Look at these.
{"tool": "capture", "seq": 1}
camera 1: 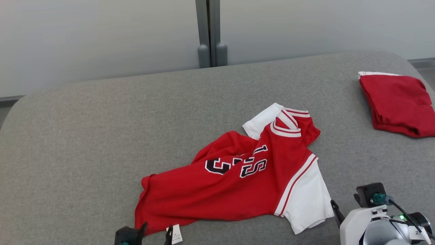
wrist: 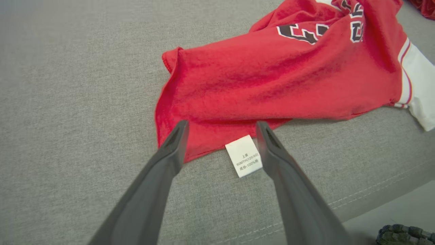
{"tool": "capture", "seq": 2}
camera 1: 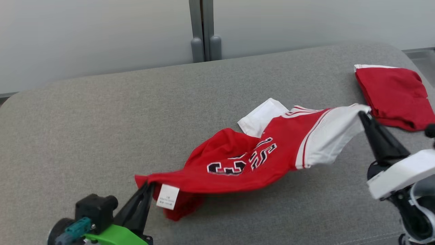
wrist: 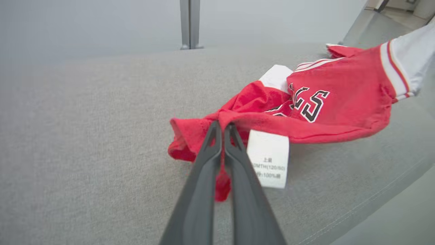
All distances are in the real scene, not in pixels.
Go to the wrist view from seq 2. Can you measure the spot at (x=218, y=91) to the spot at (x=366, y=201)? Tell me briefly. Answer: 0.322 m or so.
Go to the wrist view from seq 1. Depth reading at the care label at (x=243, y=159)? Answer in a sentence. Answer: It's about 0.152 m away.
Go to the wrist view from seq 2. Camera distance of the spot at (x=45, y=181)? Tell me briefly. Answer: 0.205 m, roughly.
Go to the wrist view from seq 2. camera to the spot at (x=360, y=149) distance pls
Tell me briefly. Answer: 0.309 m or so.
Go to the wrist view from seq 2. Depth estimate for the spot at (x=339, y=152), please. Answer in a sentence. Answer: It's about 0.296 m away.
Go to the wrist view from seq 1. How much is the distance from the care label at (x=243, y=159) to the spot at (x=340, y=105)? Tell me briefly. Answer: 0.119 m or so.
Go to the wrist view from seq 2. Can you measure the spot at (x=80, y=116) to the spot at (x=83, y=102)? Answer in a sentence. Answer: They're about 0.034 m apart.
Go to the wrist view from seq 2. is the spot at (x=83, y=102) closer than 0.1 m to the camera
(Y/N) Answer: N
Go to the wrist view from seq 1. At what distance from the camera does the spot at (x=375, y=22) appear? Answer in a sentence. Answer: I'd estimate 0.203 m.
